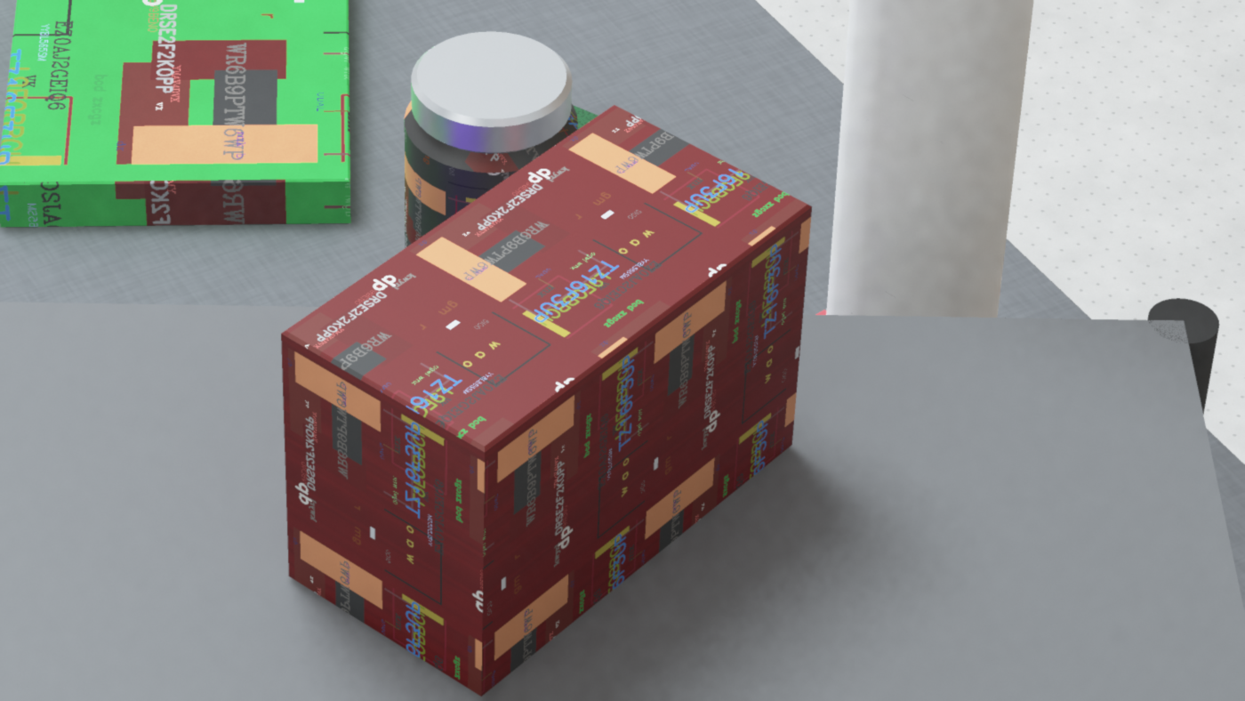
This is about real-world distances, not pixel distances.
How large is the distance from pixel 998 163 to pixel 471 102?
0.287 meters

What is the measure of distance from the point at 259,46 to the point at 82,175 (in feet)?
0.357

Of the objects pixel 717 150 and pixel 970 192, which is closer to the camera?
pixel 970 192

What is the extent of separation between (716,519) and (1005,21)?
0.184 metres

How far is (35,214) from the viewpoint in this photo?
1.447 metres

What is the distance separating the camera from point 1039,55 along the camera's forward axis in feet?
8.983

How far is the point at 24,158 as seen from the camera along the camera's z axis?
1.449m

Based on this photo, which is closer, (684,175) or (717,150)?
(684,175)

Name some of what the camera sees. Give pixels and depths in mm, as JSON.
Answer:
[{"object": "box", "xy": [542, 394], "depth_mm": 842}]

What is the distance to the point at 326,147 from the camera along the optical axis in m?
1.462

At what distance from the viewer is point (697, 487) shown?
917 mm

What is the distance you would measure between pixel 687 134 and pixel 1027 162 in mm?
1154

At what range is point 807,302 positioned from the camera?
143.3 centimetres

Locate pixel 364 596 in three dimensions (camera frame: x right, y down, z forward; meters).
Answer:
(-0.062, 0.059, 0.888)

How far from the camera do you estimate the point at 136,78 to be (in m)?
1.492

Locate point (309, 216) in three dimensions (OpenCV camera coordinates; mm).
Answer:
(-122, -52, 1456)

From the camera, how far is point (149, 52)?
4.943 ft
